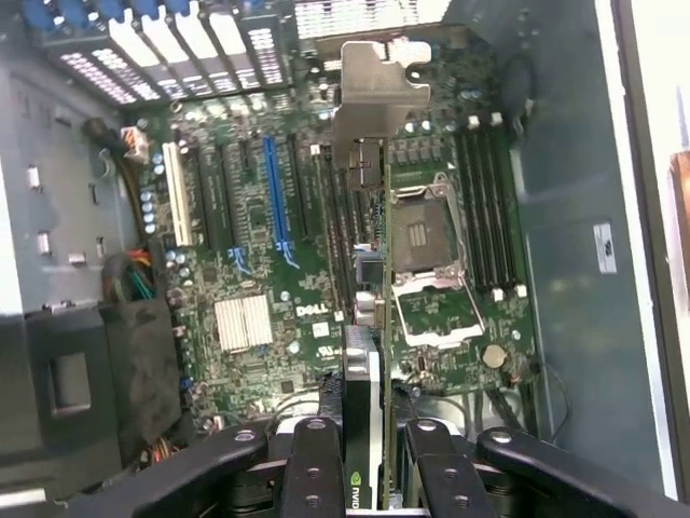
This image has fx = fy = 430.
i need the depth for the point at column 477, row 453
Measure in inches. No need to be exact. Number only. 4
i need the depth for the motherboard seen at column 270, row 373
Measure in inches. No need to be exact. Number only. 14
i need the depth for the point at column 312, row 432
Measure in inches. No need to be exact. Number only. 4
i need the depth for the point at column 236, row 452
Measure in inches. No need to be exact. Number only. 4
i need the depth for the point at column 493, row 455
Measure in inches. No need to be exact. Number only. 4
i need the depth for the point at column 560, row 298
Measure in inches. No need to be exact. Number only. 13
